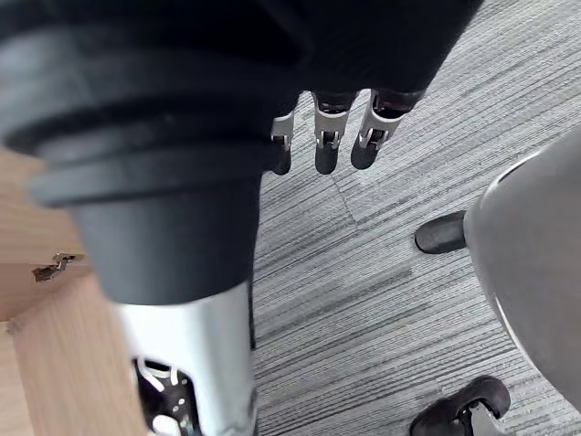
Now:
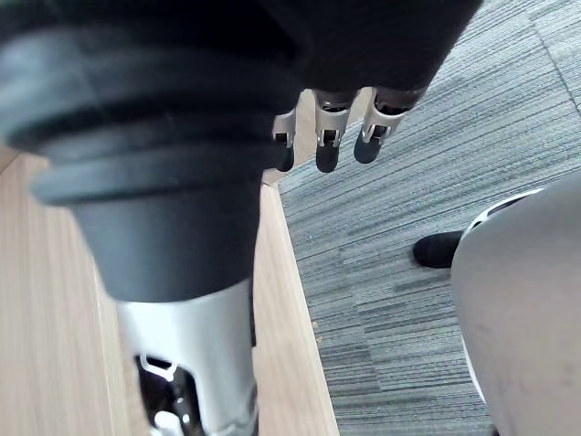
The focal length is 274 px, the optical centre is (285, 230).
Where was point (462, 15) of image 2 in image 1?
on the gripper
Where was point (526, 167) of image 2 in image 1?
[311, 239]
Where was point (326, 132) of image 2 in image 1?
on the gripper
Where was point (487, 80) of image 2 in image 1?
hidden
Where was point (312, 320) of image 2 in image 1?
hidden
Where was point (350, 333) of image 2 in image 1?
hidden
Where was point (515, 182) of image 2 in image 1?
[305, 252]
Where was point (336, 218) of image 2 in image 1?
hidden
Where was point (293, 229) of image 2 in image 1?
hidden
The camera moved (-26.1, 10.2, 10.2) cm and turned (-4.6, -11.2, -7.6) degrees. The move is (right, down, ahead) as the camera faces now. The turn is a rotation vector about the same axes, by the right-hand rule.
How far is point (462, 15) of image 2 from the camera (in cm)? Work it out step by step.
Match in image 1: it moves with the camera, so can't triangulate
Estimated depth ≈ 6.2 cm
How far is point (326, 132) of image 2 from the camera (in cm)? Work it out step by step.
Match in image 1: it moves with the camera, so can't triangulate
Estimated depth ≈ 16.0 cm
